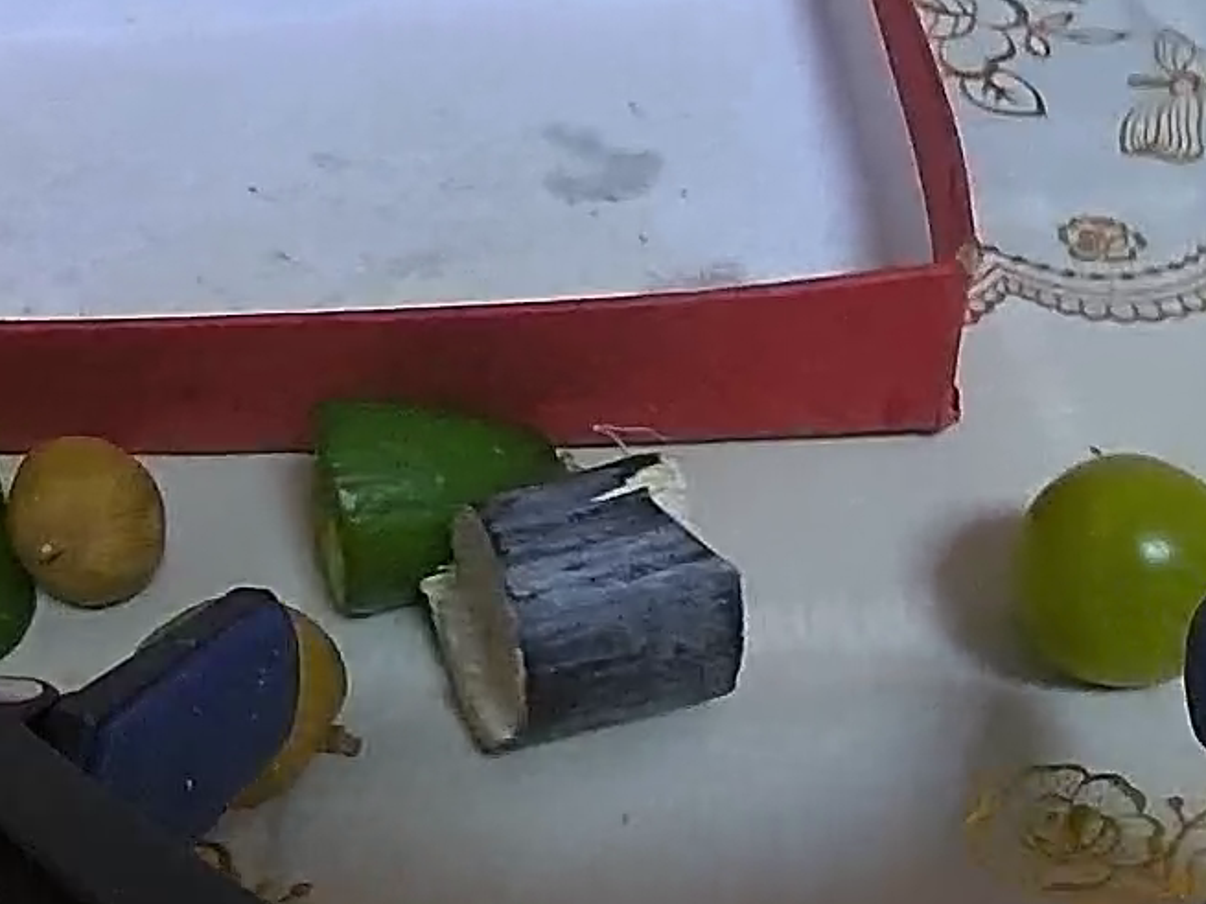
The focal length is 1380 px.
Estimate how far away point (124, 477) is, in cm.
19.5
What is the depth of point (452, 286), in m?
0.27
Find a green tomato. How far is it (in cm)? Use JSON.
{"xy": [1120, 555], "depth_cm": 17.7}
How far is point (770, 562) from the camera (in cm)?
21.1
